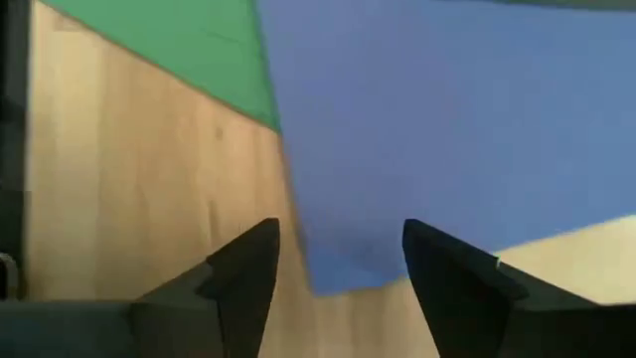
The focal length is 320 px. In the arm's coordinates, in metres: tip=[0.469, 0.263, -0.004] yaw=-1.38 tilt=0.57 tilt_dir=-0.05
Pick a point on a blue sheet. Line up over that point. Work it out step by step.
Blue sheet: pixel (458, 102)
Where the gripper would land: (344, 235)
Offset right in the image ≈ 0.053 m
Offset up in the image ≈ 0.057 m
Image right, in the arm's axes = (cos(yaw), sin(yaw)) = (cos(-1.38), sin(-1.38)) = (0.190, -0.982)
Image up, in the arm's axes = (-sin(yaw), cos(yaw)) = (0.982, 0.190)
Move = offset right × image right + offset up × image up = 0.053 × (0.190, -0.982) + 0.057 × (0.982, 0.190) = (0.066, -0.041) m
Target = tip + move = (0.469, 0.263) + (0.066, -0.041) = (0.535, 0.222) m
Distance to move = √(0.066² + (-0.041)²) = 0.078 m
Lined up to begin with (within 0.02 m)? 0.078 ≥ 0.02, so no
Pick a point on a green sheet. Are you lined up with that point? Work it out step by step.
Green sheet: pixel (195, 36)
Where the gripper would land: (344, 235)
Offset right in the image ≈ -0.056 m
Offset up in the image ≈ 0.072 m
Image right, in the arm's axes = (cos(yaw), sin(yaw)) = (cos(-1.38), sin(-1.38)) = (0.190, -0.982)
Image up, in the arm's axes = (-sin(yaw), cos(yaw)) = (0.982, 0.190)
Move = offset right × image right + offset up × image up = -0.056 × (0.190, -0.982) + 0.072 × (0.982, 0.190) = (0.060, 0.069) m
Target = tip + move = (0.469, 0.263) + (0.060, 0.069) = (0.529, 0.332) m
Distance to move = √(0.060² + 0.069²) = 0.091 m
Lined up (within 0.02 m)? 0.091 ≥ 0.02, so no
